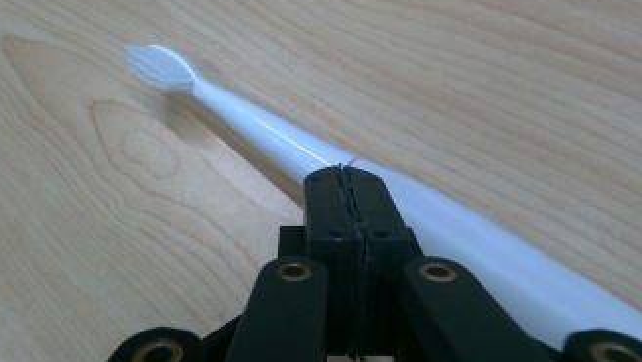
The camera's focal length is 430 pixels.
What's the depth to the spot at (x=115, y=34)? Roughly 16.1cm from the viewpoint.
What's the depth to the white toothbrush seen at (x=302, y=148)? Roughly 12.8cm from the viewpoint.
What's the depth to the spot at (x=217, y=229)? Roughly 12.7cm from the viewpoint.
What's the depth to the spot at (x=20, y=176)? Roughly 13.9cm from the viewpoint.
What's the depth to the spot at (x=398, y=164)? Roughly 13.2cm from the viewpoint.
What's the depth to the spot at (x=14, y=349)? Roughly 11.6cm from the viewpoint.
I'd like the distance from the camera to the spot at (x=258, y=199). Around 13.0cm.
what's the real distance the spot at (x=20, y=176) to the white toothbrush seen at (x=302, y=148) Around 9.6cm, point to point.
